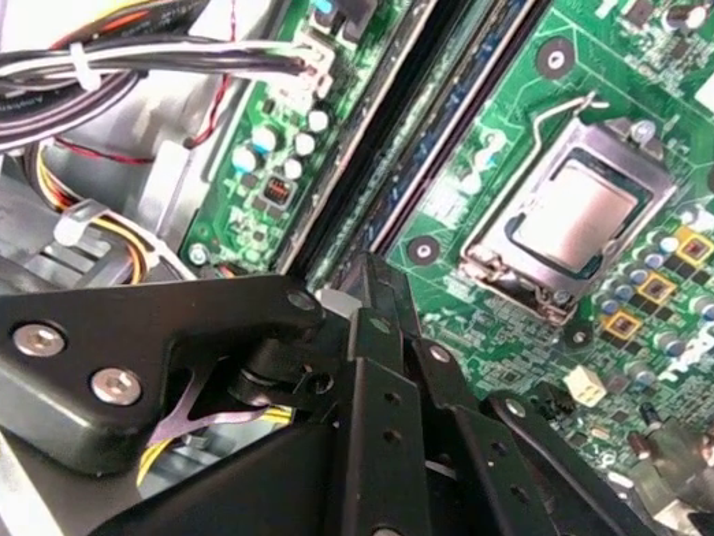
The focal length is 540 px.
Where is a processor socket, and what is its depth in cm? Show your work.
Pixel: (549, 238)
Edge pixels: (501, 292), (628, 141)
Apparent size = √((628 - 501)² + (292 - 141)²) = 197 px
Real size ≈ 6.7 cm
Distance = focal length × real size / apparent size = 540 × 6.7 / 197 = 18.4 cm
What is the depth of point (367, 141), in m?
0.182
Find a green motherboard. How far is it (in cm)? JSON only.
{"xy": [294, 140], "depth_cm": 17.5}
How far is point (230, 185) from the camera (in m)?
0.194
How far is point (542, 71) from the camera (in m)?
0.170
